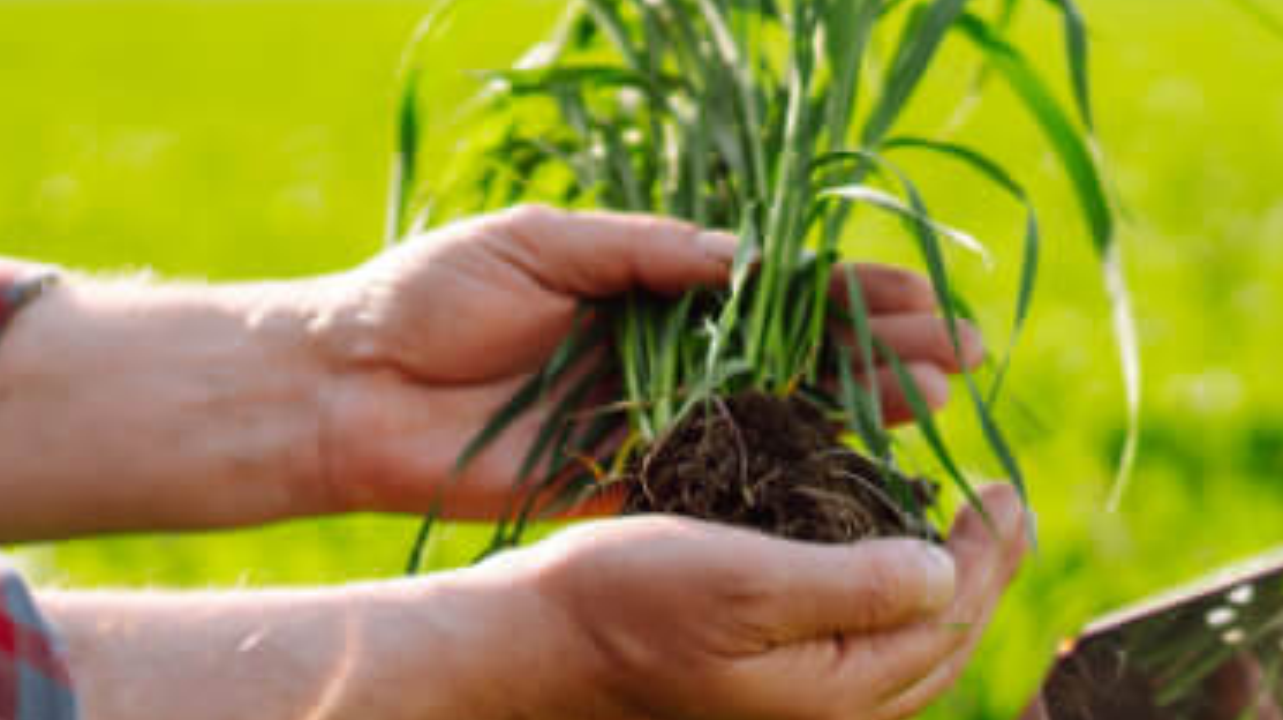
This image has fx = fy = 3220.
Input: Please report the distance between the lens and the surface at (x=126, y=496). Use m. Leave out the unit.
Output: 0.852
Input: What depth does the camera see the plant root at (x=776, y=475) at, in m? Leave out the unit.
Output: 0.797
Input: What's the range from the camera to the surface at (x=503, y=666), in m? Leave out the unit.
Output: 0.726
Input: So how far is the plant root at (x=776, y=475) from the surface at (x=126, y=496), in m? Leave out the unit.
Output: 0.183
Input: Say which is more distant from the camera: the surface at (x=655, y=628) or the surface at (x=721, y=46).
Output: surface at (x=721, y=46)
Input: The surface at (x=655, y=628) from the surface at (x=503, y=666), distance, in m? Leave out the unit.
Output: 0.036
